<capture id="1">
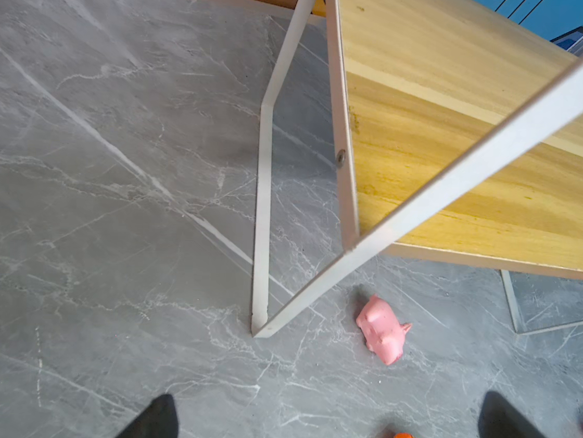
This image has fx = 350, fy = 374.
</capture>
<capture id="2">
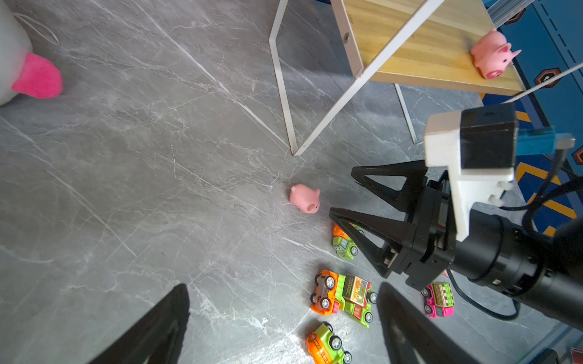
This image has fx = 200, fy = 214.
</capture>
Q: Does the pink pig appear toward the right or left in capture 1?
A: right
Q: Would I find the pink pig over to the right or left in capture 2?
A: right
